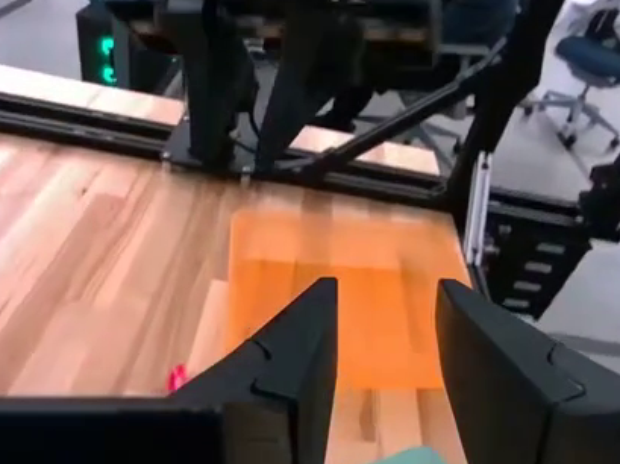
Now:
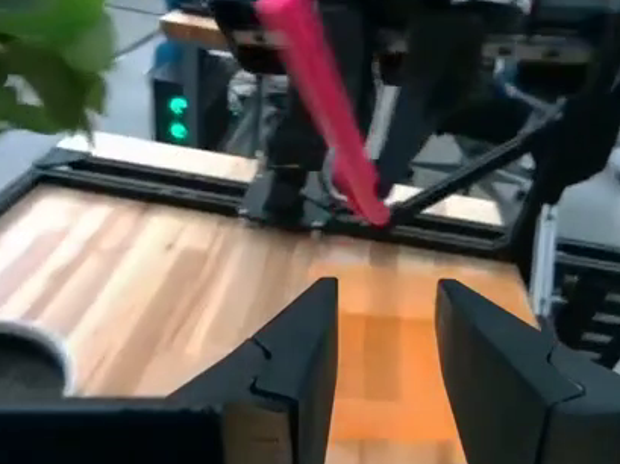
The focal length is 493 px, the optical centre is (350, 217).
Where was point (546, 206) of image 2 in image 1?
[482, 154]
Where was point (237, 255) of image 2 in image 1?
[159, 201]
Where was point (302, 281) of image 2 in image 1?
[228, 229]
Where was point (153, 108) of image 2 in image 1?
[79, 47]
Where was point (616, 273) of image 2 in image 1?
[547, 224]
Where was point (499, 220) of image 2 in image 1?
[435, 169]
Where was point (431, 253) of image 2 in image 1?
[365, 201]
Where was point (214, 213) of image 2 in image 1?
[134, 156]
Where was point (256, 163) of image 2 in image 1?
[183, 104]
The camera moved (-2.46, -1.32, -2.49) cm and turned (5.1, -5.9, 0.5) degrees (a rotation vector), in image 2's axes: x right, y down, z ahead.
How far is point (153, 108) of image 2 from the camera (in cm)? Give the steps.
In image 1: (79, 47)
Lens distortion: small
Without the rotation = (79, 47) rotated by (-5.1, 5.9, -0.5) degrees = (146, 104)
Parallax in x = 146 - 153 = -7 px, too small to triangulate
Depth ~ 210.2 cm
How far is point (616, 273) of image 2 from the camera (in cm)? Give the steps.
In image 1: (547, 224)
Lens distortion: small
Without the rotation = (547, 224) rotated by (-5.1, 5.9, -0.5) degrees = (610, 267)
Parallax in x = 610 - 616 = -6 px, too small to triangulate
Depth ~ 75.4 cm
